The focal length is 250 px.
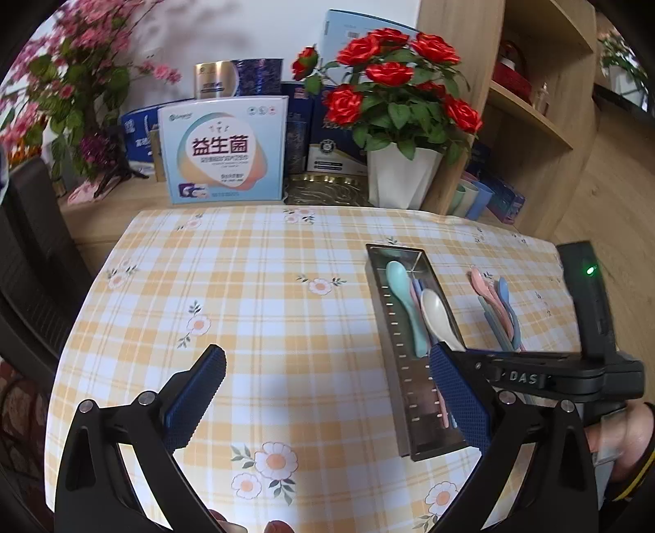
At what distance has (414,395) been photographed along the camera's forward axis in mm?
242

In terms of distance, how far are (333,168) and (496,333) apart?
604mm

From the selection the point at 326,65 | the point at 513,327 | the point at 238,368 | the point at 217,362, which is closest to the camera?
the point at 217,362

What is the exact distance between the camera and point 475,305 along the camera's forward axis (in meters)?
0.36

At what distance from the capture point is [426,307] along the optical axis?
0.30m

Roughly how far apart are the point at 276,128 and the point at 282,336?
39.6cm

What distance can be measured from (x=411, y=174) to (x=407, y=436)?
44.9 cm

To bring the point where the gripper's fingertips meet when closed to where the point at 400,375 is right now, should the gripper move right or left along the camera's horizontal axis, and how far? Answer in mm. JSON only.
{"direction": "right", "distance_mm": 71}

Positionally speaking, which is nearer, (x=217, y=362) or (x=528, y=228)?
(x=217, y=362)

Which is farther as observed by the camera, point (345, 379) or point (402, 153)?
point (402, 153)

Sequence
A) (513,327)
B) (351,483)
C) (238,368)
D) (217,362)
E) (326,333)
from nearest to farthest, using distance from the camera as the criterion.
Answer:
(217,362) → (351,483) → (238,368) → (326,333) → (513,327)

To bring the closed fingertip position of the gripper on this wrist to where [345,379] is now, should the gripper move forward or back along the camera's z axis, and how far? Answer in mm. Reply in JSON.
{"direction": "forward", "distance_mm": 122}

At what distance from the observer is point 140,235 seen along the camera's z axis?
371mm

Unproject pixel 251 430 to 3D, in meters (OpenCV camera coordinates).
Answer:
(-0.071, 0.150, 0.197)

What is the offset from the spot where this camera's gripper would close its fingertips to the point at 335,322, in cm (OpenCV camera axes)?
(1.2, 2.7, 17.5)

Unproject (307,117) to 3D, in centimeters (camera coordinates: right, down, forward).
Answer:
(-4.8, -40.8, 57.4)

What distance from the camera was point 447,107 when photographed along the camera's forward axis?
0.31m

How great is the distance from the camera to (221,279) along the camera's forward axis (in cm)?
33.0

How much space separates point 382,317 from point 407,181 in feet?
1.05

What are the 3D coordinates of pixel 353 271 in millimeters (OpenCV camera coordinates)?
(41, -2, 377)

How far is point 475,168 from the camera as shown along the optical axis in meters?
0.73

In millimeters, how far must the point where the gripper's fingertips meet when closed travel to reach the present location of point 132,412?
99

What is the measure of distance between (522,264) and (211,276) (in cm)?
66.0

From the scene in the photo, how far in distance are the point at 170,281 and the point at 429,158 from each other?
19.47 inches

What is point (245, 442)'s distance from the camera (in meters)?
0.19

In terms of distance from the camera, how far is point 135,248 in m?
0.35

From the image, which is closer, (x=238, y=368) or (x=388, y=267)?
(x=238, y=368)
